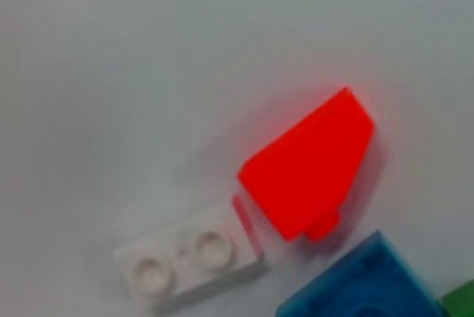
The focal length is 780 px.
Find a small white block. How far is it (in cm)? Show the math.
Pixel: (194, 254)
Edge pixels: (127, 282), (247, 231)
Apparent size = √((247 − 127)² + (282 − 231)²) = 130 px
Physical size ≈ 3.0 cm
Distance = focal length × physical size ÷ apparent size = 780 × 3.0 ÷ 130 = 18.0 cm
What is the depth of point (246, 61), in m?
0.182
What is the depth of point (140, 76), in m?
0.185
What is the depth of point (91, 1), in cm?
18.4
